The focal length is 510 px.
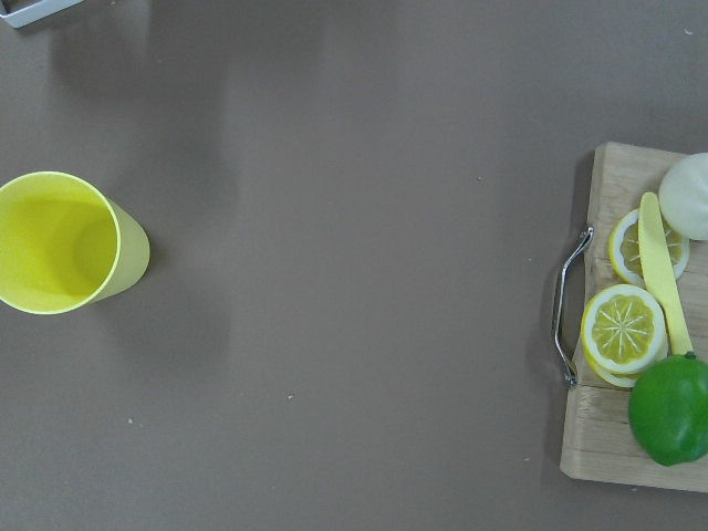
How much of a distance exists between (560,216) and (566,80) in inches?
3.99

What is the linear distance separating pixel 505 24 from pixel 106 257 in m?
0.328

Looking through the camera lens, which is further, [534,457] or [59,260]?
[534,457]

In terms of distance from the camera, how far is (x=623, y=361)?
1.121ft

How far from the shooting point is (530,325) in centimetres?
37.0

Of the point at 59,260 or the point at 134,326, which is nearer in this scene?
the point at 59,260

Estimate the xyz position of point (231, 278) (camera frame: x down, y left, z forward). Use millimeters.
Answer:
(7, 85, 356)

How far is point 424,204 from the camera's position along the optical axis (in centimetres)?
36.8

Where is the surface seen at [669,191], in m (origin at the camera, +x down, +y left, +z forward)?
(-0.052, -0.213, 0.346)

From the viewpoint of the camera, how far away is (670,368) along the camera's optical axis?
0.324m

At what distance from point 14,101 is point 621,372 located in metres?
0.449

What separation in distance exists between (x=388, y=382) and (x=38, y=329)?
0.790 ft

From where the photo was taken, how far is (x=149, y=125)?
356 mm

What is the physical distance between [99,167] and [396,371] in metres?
0.249

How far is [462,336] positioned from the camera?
0.367 meters

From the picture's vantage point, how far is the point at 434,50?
14.70 inches

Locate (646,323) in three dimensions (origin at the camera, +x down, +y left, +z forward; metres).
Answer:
(0.037, -0.195, 0.344)

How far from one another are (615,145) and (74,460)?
0.431m

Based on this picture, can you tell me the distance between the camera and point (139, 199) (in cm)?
35.4

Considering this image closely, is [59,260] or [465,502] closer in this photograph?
[59,260]

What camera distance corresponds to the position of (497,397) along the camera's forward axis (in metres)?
0.367
